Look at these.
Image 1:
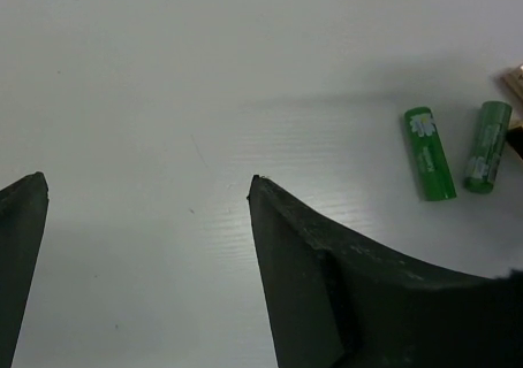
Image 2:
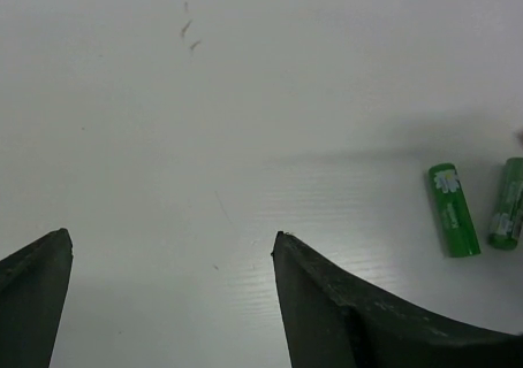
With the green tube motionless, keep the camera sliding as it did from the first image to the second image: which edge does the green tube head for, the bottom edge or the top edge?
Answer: The bottom edge.
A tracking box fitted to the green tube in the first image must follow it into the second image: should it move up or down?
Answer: Down.
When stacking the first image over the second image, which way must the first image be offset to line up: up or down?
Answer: Down.
